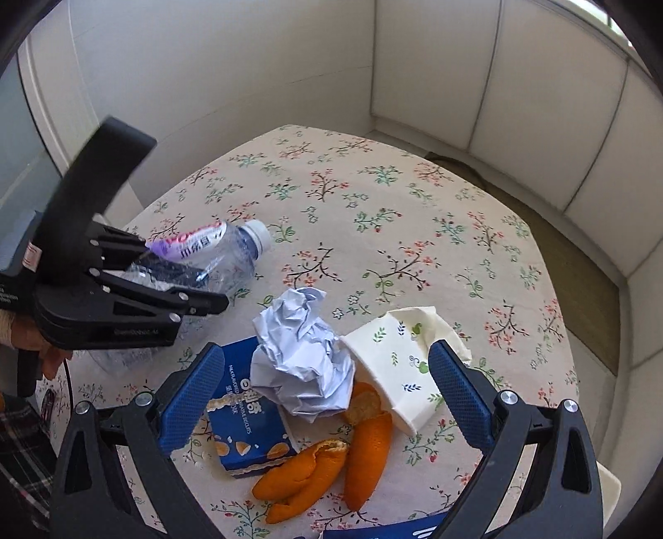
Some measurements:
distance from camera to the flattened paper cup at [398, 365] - 158 mm
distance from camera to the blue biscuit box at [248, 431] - 147 mm
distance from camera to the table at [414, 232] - 257 mm
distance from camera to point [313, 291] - 159 mm
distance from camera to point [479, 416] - 61 mm
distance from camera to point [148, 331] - 107 mm
